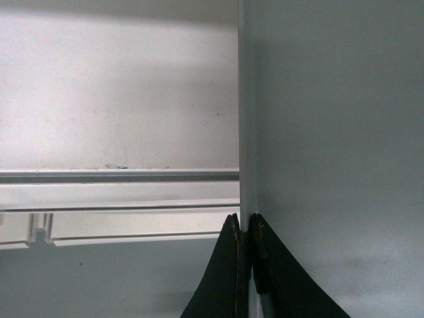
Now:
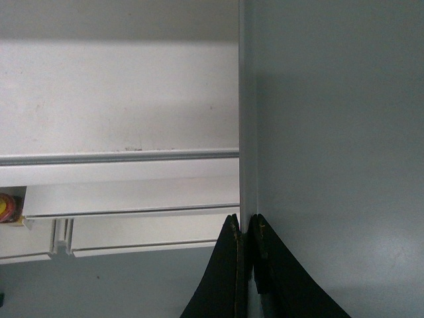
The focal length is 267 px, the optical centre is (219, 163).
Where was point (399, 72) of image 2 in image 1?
out of view
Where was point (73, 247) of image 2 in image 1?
[53, 236]
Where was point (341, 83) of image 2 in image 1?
out of view
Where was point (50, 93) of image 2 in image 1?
out of view
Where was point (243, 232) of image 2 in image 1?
on the gripper
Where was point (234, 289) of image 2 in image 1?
on the gripper
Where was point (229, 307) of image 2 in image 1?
on the gripper
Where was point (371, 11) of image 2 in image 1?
out of view
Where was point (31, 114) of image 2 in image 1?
out of view
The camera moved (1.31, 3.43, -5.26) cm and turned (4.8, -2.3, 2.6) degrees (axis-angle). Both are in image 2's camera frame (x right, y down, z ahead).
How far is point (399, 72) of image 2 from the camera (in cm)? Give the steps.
Match in image 1: out of view, so can't triangulate
Depth ≈ 12.2 cm
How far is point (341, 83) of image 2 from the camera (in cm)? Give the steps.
Match in image 1: out of view, so can't triangulate
Depth ≈ 11.9 cm
